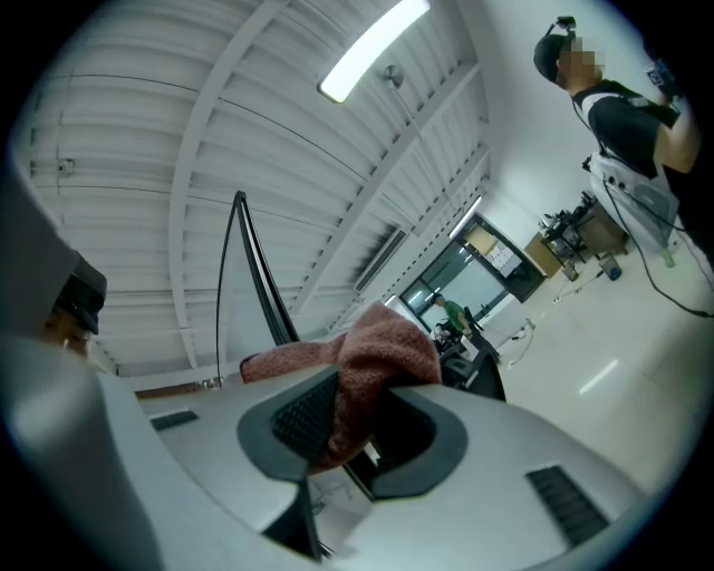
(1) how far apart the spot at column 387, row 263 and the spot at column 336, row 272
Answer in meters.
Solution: approx. 0.86 metres
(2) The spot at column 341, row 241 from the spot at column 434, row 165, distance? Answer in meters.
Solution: approx. 1.82 metres
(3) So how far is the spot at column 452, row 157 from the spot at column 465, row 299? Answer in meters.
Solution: approx. 3.56 metres
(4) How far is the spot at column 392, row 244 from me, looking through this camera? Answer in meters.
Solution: approx. 2.59 metres
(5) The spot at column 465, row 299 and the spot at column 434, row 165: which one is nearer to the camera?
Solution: the spot at column 434, row 165
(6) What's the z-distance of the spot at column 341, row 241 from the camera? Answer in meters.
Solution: approx. 2.01 metres
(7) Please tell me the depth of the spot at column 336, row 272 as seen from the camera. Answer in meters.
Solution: approx. 2.74 metres
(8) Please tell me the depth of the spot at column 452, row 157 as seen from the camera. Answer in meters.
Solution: approx. 2.13 metres
